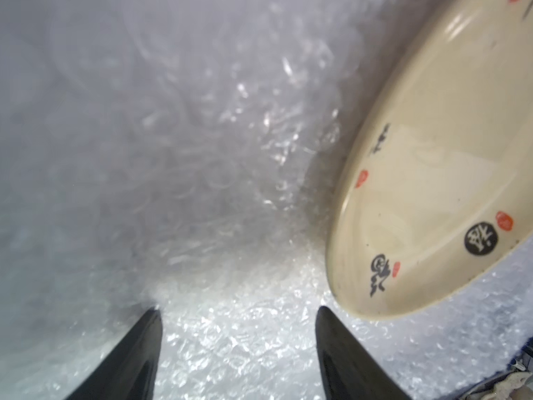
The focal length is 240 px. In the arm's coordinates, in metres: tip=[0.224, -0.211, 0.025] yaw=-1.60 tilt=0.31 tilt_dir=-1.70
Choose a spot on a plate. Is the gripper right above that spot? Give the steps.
Plate: pixel (457, 160)
Spot straight below the gripper: (235, 296)
Gap right in the picture ≈ 0.100 m
Gap up in the picture ≈ 0.050 m
Picture right, in the arm's axes = (cos(yaw), sin(yaw)) = (cos(-1.60), sin(-1.60)) = (-0.029, -1.000)
Picture up, in the arm's axes = (-sin(yaw), cos(yaw)) = (1.000, -0.029)
Move = gap right · picture right + gap up · picture up = 0.100 · (-0.029, -1.000) + 0.050 · (1.000, -0.029) = (0.047, -0.101) m
Target = tip + move = (0.224, -0.211) + (0.047, -0.101) = (0.271, -0.312) m
Length of the move = √(0.047² + (-0.101)²) = 0.111 m
Lined up (within 0.02 m)? 0.111 ≥ 0.02, so no
